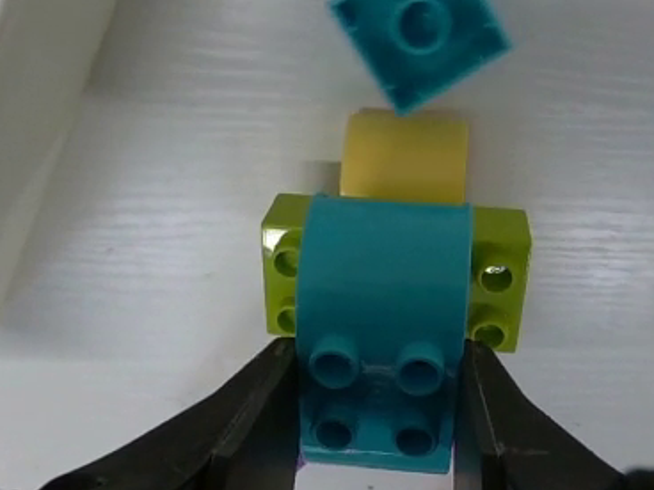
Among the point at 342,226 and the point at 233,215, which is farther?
the point at 233,215

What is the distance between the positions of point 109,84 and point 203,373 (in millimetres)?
99

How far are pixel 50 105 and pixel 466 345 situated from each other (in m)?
0.110

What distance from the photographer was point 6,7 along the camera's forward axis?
0.333 ft

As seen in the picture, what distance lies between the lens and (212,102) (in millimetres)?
197

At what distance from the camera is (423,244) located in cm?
13.1

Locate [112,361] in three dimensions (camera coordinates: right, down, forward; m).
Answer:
(-0.071, 0.039, 0.240)

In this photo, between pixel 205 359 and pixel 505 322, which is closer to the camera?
pixel 505 322

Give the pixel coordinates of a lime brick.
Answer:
(285, 265)

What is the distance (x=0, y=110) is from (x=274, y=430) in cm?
7.4

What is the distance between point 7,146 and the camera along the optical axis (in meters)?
0.147

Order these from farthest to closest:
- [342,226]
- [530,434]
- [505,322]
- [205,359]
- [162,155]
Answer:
[205,359]
[162,155]
[505,322]
[342,226]
[530,434]

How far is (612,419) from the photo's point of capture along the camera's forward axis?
0.238 m

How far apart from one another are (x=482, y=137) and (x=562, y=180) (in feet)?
0.090

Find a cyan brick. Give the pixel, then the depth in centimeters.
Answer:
(381, 313), 13.0 centimeters

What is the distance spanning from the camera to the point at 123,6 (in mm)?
187

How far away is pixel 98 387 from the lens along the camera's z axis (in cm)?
24.6

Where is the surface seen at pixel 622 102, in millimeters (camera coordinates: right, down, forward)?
(82, -40, 188)

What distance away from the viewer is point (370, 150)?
0.181m
